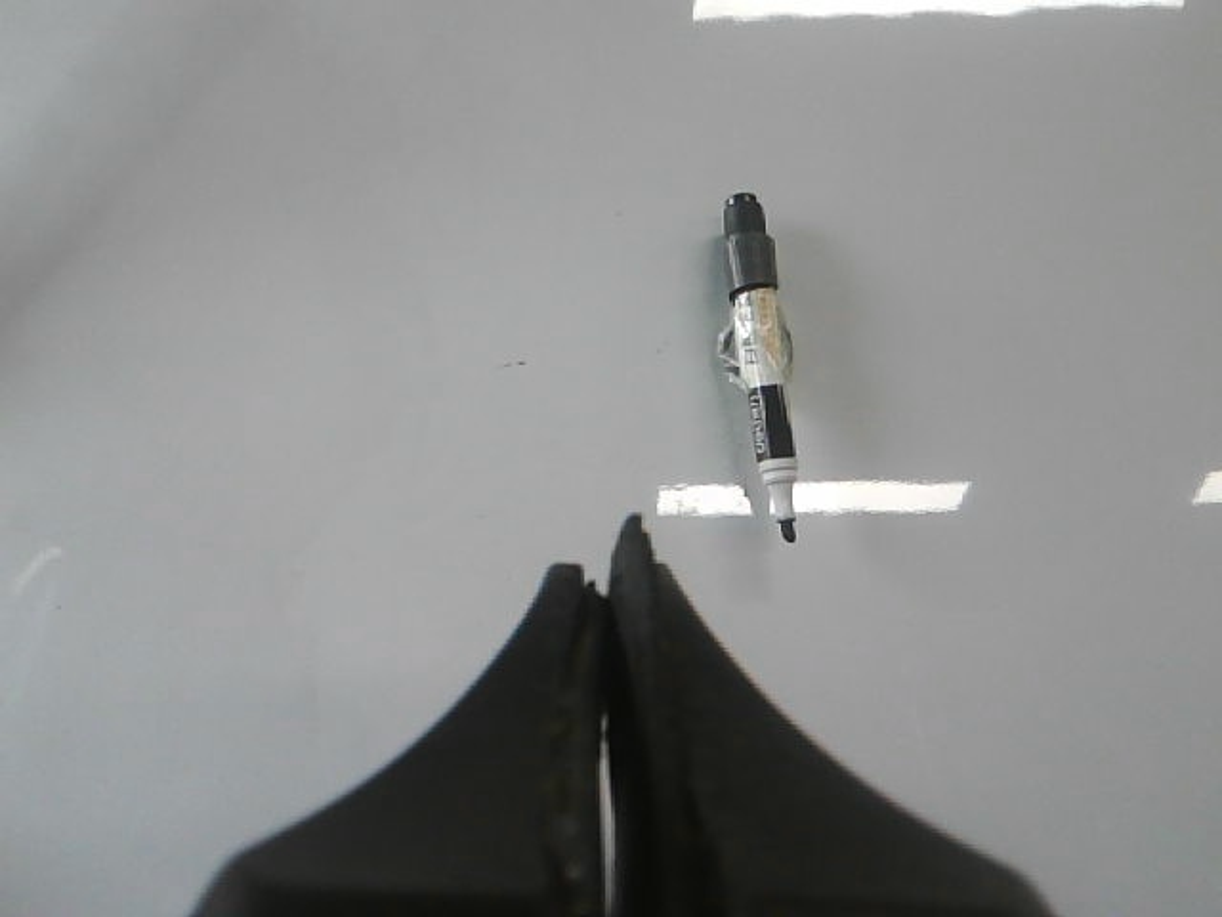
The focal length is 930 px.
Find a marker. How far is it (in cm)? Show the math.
Pixel: (757, 352)
Opposite edges: (731, 196), (787, 541)
Size in the image = √((787 − 731)² + (541 − 196)²) = 350 px
Real size ≈ 13.6 cm
Depth = focal length × real size / size in the image = 930 × 13.6 / 350 = 36.1 cm
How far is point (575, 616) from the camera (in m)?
0.108
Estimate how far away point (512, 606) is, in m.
0.362
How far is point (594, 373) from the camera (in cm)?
37.8
